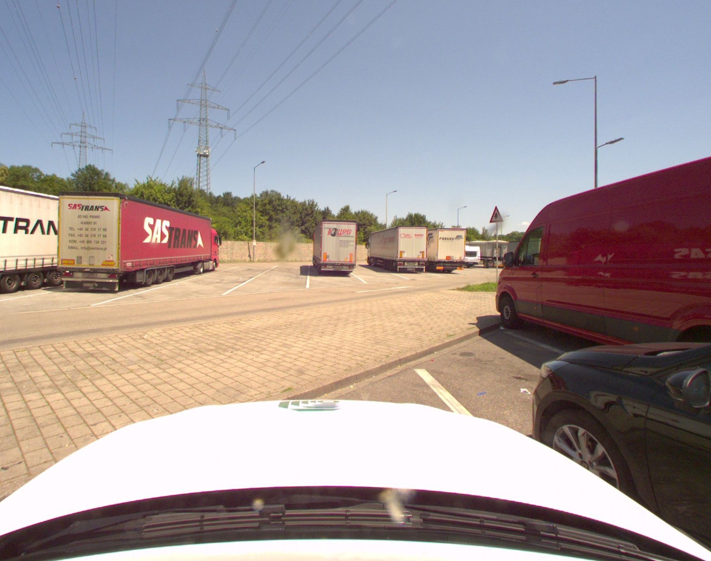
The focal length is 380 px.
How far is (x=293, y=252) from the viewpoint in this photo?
174 feet

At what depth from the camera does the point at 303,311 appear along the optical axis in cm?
948

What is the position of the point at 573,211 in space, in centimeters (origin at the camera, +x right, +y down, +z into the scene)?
(338, -109, 646)

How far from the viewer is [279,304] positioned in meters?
11.7

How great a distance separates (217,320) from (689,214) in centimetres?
741

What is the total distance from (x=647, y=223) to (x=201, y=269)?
24920mm

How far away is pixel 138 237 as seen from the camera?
15.4 m

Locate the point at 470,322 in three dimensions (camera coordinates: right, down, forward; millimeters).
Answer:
(2409, 885, 8697)

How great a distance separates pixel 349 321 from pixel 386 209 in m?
63.0

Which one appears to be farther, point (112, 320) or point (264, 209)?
point (264, 209)

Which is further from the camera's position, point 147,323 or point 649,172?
point 147,323

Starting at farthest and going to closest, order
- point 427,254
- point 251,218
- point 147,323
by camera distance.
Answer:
point 251,218 → point 427,254 → point 147,323

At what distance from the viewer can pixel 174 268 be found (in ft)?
65.7

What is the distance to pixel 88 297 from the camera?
42.6 ft

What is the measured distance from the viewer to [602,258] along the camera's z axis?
5706mm

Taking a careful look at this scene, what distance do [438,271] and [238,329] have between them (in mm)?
32307

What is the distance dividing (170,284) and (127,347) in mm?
13988

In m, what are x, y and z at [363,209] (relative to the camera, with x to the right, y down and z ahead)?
(1.10, -13.69, 74.04)

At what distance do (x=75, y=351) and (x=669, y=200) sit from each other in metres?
7.87

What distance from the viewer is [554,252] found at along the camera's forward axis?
6.91 metres

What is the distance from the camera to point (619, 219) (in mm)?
5436

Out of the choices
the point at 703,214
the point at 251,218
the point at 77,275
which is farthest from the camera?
the point at 251,218

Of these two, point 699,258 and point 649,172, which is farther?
point 649,172
